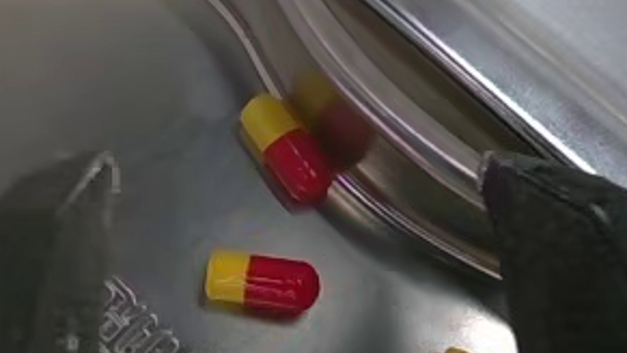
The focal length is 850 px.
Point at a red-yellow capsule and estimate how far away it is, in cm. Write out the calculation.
Pixel: (279, 287)
Opposite edges: (208, 275), (318, 293)
Apparent span = √((318 - 208)² + (293 - 275)²) = 111 px
Actual span ≈ 1.7 cm
Depth = focal length × actual span / apparent span = 850 × 1.7 / 111 = 13.0 cm
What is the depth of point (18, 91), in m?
0.153
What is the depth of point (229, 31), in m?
0.149
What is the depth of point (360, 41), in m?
0.132
